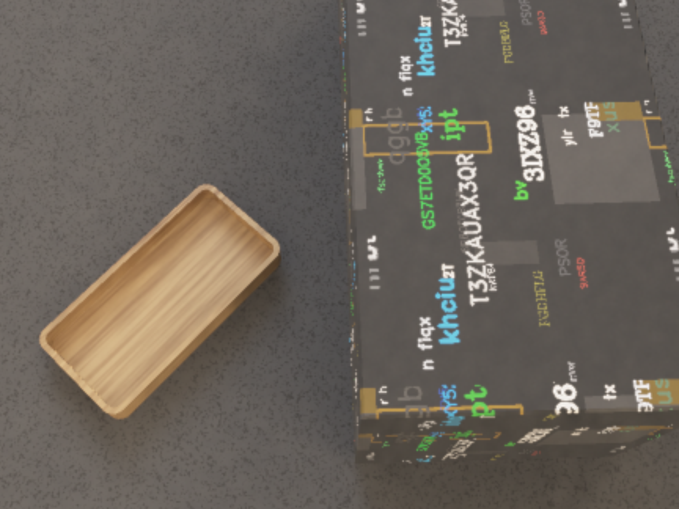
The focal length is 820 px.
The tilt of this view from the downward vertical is 21 degrees.
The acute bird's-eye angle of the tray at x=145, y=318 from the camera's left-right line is 48 degrees.
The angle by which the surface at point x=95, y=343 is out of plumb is 90 degrees.
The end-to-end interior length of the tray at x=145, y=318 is 3 in.
